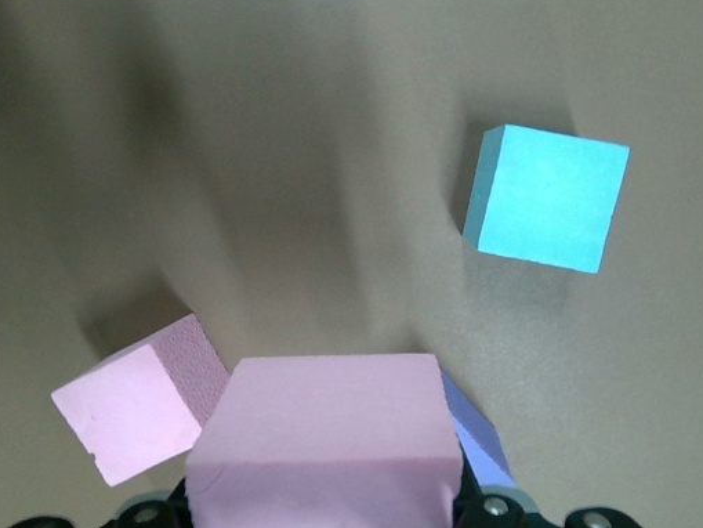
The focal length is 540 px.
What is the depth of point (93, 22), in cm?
30.0
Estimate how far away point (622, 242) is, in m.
0.309
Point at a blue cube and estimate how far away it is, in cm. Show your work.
Pixel: (547, 187)
Endpoints: (533, 260), (557, 134)
Apparent span = sqrt((557 - 533)^2 + (260 - 134)^2) = 128 px
Physical span ≈ 6.0 cm
Depth = focal length * physical span / apparent span = 540 * 6.0 / 128 = 25.3 cm
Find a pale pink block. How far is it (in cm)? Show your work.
Pixel: (326, 459)
Endpoints: (187, 471), (460, 471)
Apparent span = 460 - 187 = 273 px
Physical span ≈ 6.0 cm
Depth = focal length * physical span / apparent span = 540 * 6.0 / 273 = 11.9 cm
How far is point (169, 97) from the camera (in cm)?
30.6
